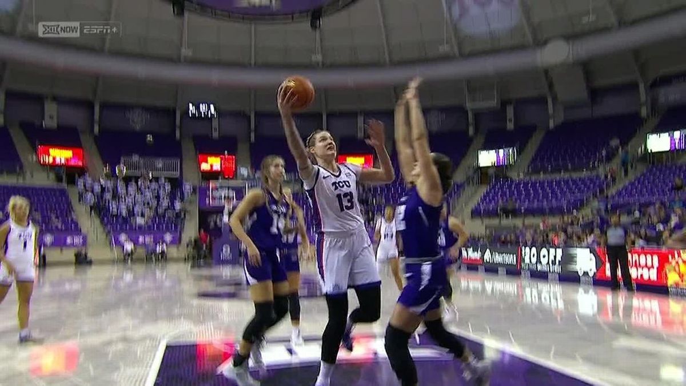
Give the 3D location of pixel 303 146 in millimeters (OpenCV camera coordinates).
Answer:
(-265, -314, 3842)

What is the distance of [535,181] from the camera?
27.5m

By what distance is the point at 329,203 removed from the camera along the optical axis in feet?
13.6

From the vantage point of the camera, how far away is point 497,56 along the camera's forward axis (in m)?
26.8

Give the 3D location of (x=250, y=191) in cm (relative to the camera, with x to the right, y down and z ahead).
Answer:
(-79, -1, 485)

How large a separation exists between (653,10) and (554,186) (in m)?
8.37

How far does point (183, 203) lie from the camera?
29.7 m

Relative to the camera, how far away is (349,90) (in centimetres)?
3300

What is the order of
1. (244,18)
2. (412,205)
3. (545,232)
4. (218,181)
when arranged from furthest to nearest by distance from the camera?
(218,181) > (244,18) > (545,232) > (412,205)

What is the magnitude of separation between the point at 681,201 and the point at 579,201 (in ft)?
18.1

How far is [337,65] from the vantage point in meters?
28.9

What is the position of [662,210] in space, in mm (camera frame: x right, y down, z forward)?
(10435, 578, 18500)

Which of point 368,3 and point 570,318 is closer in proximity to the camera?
point 570,318

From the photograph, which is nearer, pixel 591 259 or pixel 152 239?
pixel 591 259

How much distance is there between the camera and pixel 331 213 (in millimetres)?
4152

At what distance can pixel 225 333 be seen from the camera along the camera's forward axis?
23.2 ft

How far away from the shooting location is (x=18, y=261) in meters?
6.45

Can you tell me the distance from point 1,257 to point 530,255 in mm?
13093

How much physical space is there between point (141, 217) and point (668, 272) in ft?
75.8

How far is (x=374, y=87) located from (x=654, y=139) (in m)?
14.2

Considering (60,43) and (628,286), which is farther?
(60,43)

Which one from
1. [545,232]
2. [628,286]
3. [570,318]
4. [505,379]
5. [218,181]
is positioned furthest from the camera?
[218,181]

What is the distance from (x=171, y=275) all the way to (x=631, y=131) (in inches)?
882
